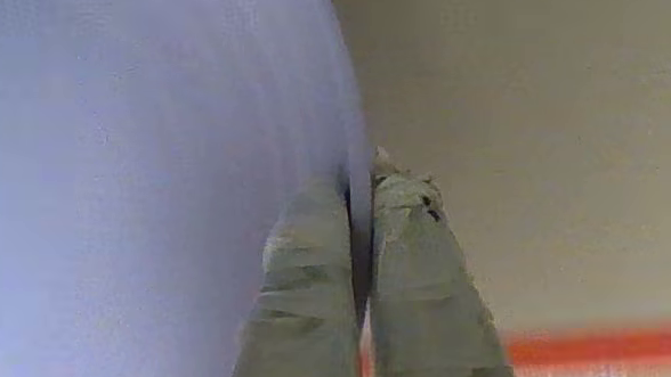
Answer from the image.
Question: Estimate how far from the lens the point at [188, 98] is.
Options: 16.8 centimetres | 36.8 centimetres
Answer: 16.8 centimetres

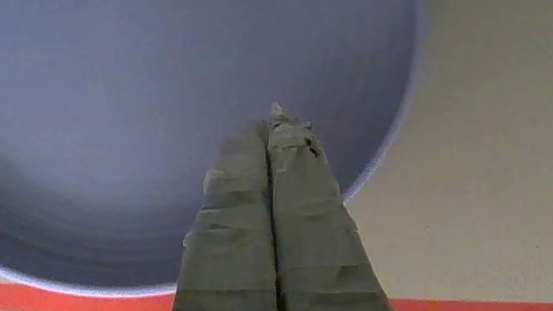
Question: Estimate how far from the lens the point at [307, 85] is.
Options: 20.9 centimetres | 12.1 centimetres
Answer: 20.9 centimetres

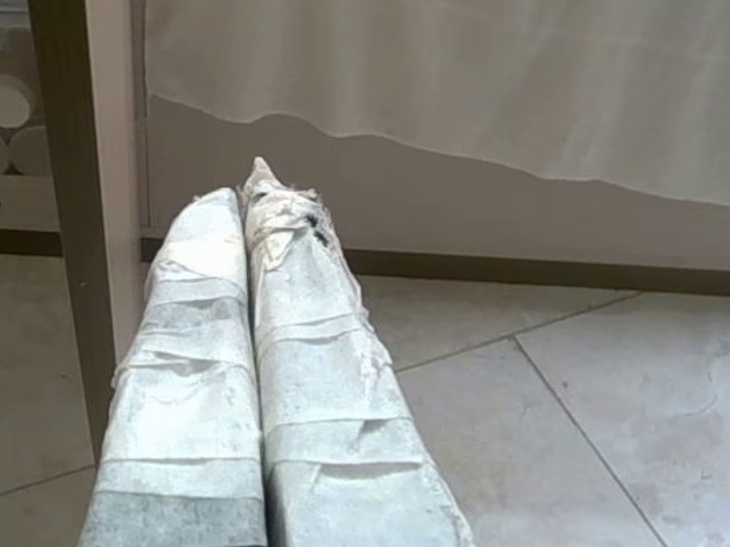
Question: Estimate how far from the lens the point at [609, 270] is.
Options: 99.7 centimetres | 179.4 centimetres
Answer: 99.7 centimetres

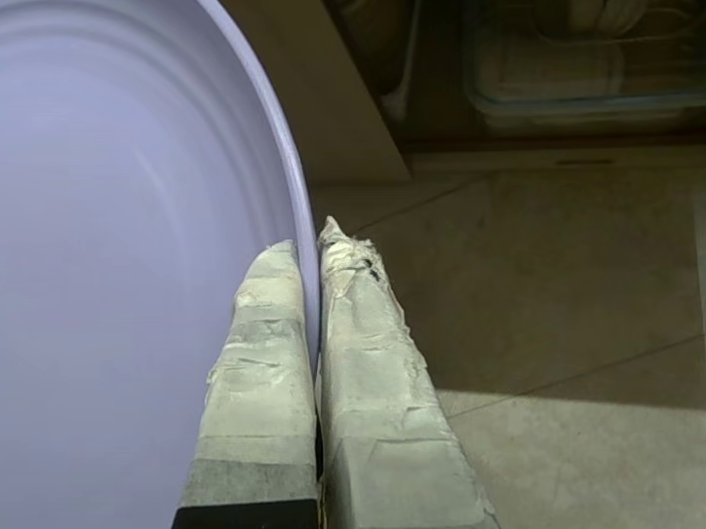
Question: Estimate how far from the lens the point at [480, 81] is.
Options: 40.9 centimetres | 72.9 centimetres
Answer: 72.9 centimetres

